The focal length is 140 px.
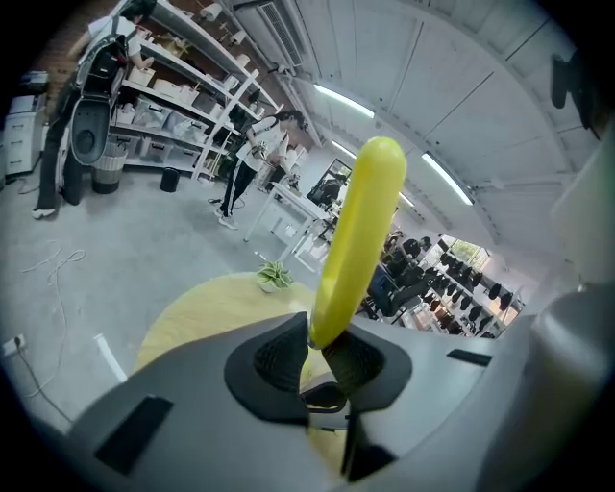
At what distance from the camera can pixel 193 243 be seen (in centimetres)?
113.4

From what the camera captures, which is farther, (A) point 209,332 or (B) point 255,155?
(B) point 255,155

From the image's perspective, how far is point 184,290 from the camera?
2.645 ft

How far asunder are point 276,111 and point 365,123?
6.315ft

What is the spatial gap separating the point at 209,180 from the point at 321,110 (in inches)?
134.75

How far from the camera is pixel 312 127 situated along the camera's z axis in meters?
3.686

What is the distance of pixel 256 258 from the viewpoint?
1.580 m

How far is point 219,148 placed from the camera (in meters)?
1.904

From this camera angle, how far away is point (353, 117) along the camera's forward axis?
8.656ft

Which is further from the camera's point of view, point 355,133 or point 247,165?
point 355,133

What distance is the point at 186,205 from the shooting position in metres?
1.399

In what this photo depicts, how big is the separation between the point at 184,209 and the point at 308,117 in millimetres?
3882

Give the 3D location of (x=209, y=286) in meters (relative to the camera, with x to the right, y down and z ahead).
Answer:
(-0.213, 0.095, 0.266)

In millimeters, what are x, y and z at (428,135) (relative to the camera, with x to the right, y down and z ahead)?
(1890, -1710, 1591)

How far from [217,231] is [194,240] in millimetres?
335

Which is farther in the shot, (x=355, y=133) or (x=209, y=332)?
(x=355, y=133)

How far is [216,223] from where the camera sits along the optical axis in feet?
5.091

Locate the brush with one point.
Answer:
(357, 241)
